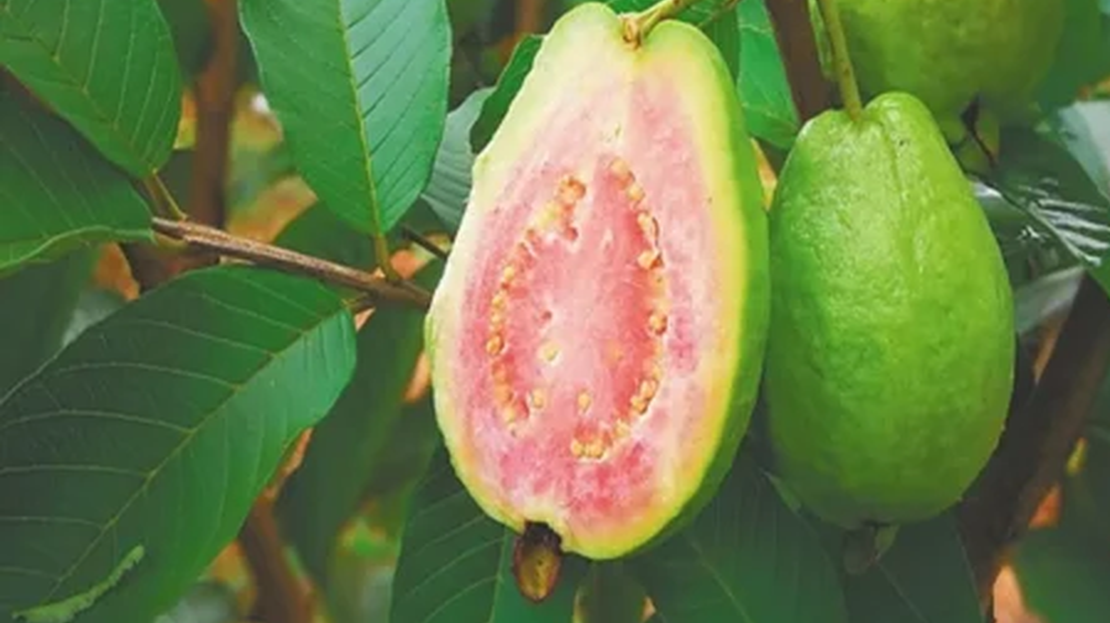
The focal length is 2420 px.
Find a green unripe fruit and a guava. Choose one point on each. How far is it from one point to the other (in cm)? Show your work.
Green unripe fruit: at (883, 317), depth ≈ 45.5 cm
Guava: at (604, 290), depth ≈ 45.2 cm
Offset across the image ≈ 5.3 cm
Depth offset = 45.5 - 45.2 = 0.3 cm
Distance = sqrt(offset across the image^2 + depth offset^2) = sqrt(5.3^2 + 0.3^2) = 5.3 cm
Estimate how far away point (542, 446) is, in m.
0.447
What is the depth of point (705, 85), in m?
0.444
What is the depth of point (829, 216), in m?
0.463
